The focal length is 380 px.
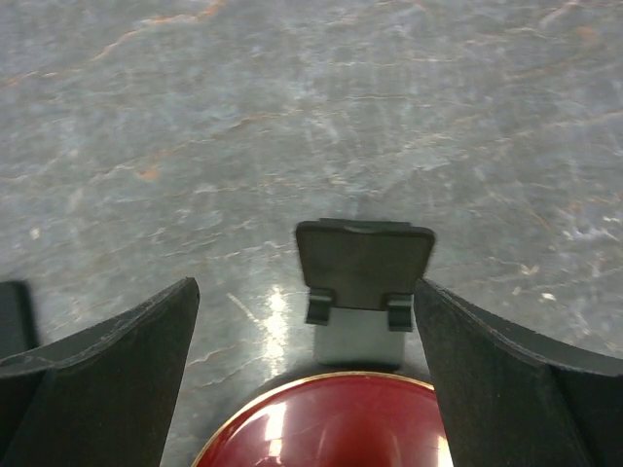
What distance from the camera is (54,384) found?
66 mm

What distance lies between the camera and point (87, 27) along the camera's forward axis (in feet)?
1.222

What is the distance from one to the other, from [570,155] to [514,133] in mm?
46

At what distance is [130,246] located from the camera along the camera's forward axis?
0.345 meters

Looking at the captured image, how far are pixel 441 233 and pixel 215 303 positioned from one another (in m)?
0.198

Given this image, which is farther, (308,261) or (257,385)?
(257,385)

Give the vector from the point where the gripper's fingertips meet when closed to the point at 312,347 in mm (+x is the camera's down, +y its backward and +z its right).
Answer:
(73, -165, 5)

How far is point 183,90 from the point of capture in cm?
35.1

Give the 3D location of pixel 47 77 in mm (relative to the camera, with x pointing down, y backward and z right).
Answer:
(-156, -374, -261)

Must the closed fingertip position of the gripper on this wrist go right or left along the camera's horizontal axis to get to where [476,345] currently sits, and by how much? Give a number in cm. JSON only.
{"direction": "right", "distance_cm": 4.3}

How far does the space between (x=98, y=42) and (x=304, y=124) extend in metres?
0.225

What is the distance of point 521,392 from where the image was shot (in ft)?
0.241

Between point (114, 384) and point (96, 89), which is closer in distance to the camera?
point (114, 384)

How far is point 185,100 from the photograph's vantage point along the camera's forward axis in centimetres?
35.0

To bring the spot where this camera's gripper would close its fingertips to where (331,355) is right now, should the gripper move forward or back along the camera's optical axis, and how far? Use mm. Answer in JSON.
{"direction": "forward", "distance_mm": 161}

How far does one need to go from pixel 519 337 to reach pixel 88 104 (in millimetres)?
410

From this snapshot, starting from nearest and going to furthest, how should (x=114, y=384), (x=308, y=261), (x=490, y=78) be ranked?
(x=114, y=384), (x=308, y=261), (x=490, y=78)

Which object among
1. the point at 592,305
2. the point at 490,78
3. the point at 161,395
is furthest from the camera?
the point at 490,78

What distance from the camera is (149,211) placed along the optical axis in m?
0.345

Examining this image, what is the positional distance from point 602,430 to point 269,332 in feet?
0.918

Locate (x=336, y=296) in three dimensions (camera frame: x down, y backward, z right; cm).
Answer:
(3.9, -24.2, 1.7)

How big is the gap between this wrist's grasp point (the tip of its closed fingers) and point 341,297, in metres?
0.098

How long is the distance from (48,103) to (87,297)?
0.196m

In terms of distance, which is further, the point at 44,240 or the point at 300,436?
the point at 44,240

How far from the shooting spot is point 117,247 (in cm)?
34.7

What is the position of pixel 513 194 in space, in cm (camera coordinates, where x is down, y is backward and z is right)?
(-3.2, -30.2, 16.3)

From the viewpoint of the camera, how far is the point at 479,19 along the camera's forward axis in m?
0.319
